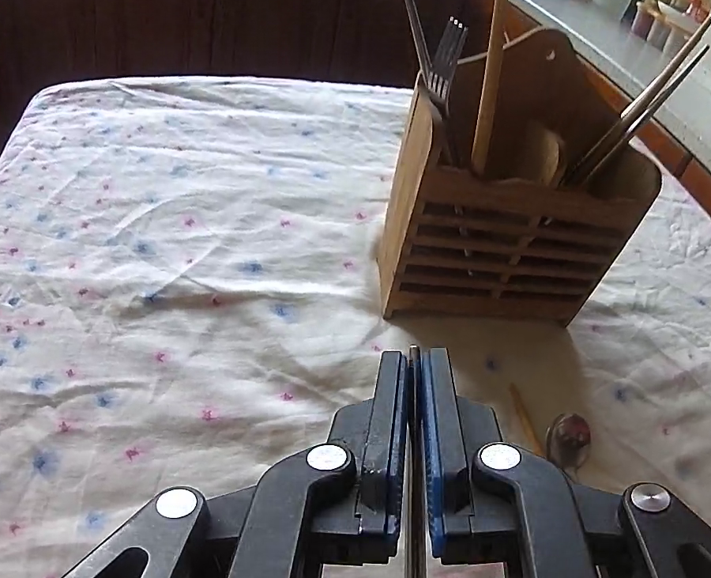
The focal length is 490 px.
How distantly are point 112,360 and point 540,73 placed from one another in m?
0.303

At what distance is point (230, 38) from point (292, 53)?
0.187m

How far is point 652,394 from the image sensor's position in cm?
30.1

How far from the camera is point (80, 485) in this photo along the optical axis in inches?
8.07

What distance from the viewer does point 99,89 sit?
442 millimetres

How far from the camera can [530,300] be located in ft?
1.026

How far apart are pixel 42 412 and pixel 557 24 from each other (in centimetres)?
104.3

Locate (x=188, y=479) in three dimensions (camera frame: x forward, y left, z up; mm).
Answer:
(223, 85, -96)

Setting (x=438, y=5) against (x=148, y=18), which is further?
(x=438, y=5)

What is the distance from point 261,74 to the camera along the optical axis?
4.273 ft

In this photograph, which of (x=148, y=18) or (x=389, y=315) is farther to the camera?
(x=148, y=18)

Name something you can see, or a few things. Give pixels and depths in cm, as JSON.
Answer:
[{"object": "flowered tablecloth", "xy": [156, 275], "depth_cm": 30.3}, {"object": "spoon", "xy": [571, 441], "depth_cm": 25.3}, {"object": "slatted wooden utensil holder", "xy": [512, 267], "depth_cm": 28.6}]

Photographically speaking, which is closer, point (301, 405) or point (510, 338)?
point (301, 405)

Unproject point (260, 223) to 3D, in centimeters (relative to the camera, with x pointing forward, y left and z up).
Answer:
(35.4, 7.1, 4.7)

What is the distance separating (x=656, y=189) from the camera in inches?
9.59

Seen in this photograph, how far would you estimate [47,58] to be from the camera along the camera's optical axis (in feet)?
3.608

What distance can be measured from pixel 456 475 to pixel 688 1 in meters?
1.461

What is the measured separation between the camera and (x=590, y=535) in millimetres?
65
